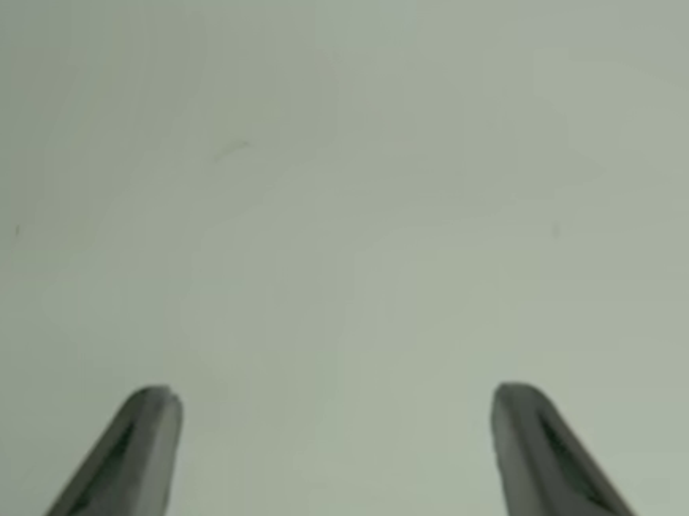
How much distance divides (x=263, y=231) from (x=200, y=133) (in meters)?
0.087

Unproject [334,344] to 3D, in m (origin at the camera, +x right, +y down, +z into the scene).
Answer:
(-0.008, 0.072, 0.638)

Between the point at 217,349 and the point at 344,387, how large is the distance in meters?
0.112

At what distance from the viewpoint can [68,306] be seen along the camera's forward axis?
642mm

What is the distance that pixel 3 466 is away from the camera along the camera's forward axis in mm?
717

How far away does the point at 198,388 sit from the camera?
2.176 ft

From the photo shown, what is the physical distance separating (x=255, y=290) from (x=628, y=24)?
326 mm

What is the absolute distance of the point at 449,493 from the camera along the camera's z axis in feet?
2.263

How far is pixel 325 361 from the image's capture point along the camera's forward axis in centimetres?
64.5

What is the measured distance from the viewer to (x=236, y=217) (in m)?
0.600

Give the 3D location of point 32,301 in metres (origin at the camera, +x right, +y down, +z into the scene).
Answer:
(-0.263, 0.036, 0.643)

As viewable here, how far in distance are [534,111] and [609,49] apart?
60 millimetres

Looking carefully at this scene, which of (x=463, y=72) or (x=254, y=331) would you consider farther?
(x=254, y=331)

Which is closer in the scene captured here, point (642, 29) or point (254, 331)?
point (642, 29)

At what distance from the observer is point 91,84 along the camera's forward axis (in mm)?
568

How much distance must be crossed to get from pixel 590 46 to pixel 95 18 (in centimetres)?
33.6

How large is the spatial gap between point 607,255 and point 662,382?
126mm

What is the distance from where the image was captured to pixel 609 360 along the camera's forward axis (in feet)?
2.057

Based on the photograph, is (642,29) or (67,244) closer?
(642,29)

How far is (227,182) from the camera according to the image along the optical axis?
0.590 metres

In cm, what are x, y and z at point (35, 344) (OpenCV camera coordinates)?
(-26.8, 7.5, 66.0)
